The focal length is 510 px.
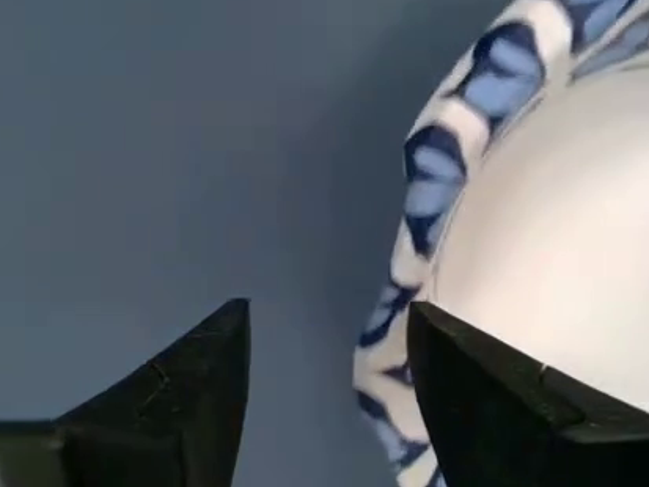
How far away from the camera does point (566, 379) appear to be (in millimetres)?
75

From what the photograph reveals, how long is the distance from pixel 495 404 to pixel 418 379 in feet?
0.10

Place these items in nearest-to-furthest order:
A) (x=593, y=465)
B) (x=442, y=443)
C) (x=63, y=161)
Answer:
1. (x=593, y=465)
2. (x=442, y=443)
3. (x=63, y=161)

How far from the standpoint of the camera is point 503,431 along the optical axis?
7.1 centimetres

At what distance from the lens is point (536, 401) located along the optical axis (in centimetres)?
6.7

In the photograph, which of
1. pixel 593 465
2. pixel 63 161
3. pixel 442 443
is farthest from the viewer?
pixel 63 161

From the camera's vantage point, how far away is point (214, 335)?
0.09 meters

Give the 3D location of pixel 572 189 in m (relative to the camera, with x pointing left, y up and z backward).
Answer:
(-0.065, 0.014, -0.141)

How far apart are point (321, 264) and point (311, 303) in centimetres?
1.2

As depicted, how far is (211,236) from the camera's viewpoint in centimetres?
13.5

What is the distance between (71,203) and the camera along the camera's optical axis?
12.9cm

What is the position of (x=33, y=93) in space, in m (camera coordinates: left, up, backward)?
(0.074, 0.038, -0.121)

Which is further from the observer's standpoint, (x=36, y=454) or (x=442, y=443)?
(x=442, y=443)

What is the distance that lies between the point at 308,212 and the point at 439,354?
5.8cm

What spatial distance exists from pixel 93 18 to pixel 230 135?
4.4cm

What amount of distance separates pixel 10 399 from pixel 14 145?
0.08 meters

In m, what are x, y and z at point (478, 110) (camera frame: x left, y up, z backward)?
(-0.028, 0.024, -0.094)

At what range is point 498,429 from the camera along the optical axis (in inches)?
2.86

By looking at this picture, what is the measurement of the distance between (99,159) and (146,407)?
3.41 inches

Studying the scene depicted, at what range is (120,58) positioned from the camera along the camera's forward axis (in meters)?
0.12

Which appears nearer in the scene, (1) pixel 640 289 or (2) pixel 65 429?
(2) pixel 65 429

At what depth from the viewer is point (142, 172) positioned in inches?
5.06

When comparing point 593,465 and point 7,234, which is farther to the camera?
point 7,234
